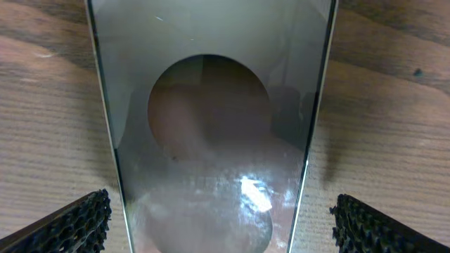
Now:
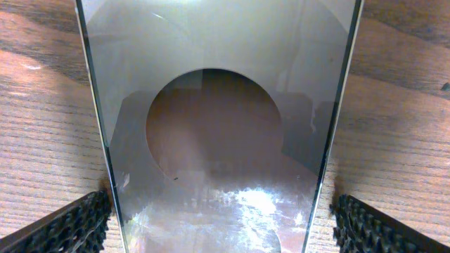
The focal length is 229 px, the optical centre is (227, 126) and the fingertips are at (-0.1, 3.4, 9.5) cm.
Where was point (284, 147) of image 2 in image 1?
[273, 127]
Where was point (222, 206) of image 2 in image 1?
[218, 183]
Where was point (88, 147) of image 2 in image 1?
[93, 131]
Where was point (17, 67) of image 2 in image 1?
[29, 55]
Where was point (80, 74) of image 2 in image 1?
[87, 62]
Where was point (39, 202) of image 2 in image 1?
[46, 184]
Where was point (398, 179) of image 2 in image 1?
[378, 158]
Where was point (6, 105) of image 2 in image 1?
[18, 91]
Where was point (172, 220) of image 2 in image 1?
[172, 197]
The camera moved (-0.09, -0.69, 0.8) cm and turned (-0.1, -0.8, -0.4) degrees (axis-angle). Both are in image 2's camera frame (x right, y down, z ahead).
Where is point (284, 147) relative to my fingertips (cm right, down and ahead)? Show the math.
Match in image 1: (273, 127)
Lens distortion: small
Without the rotation = (273, 127) rotated by (0.1, 0.8, 0.4) degrees = (276, 127)
Parallax in y = 127 - 147 = -20 px
Pixels from centre = 127 - 126 = 1 px
Depth = (focal length * move down - pixels from centre * move ahead) / parallax = (229 * (-0.69) - 1 * 0.8) / (-20) = (-158.01 - 0.8) / (-20) = -158.81 / (-20) = 7.9 cm
Right of the camera = (x - centre x) * depth / focal length = (284 - 227) * 7.9 / 229 = 2.0 cm
Down from the camera = (y - centre y) * depth / focal length = (147 - 126) * 7.9 / 229 = 0.7 cm
From the fingertips = (right, down, depth) - fingertips = (2.0, 0.7, 7.9) - (-0.1, 3.4, 9.5) = (2.1, -2.7, -1.6) cm
Would closing now pinch that exact spot? no
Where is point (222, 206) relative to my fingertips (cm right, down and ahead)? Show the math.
Match in image 1: (218, 183)
Lens distortion: small
Without the rotation = (218, 183) rotated by (0.1, 0.8, 0.4) degrees = (221, 182)
Parallax in y = 182 - 206 = -24 px
Pixels from centre = 182 - 126 = 56 px
Depth = (focal length * move down - pixels from centre * move ahead) / parallax = (229 * (-0.69) - 56 * 0.8) / (-24) = (-158.01 - 44.8) / (-24) = -202.81 / (-24) = 8.5 cm
Right of the camera = (x - centre x) * depth / focal length = (222 - 227) * 8.5 / 229 = -0.2 cm
Down from the camera = (y - centre y) * depth / focal length = (206 - 126) * 8.5 / 229 = 3.0 cm
From the fingertips = (right, down, depth) - fingertips = (-0.2, 3.0, 8.5) - (-0.1, 3.4, 9.5) = (-0.1, -0.4, -1.0) cm
Would closing now pinch that exact spot? yes
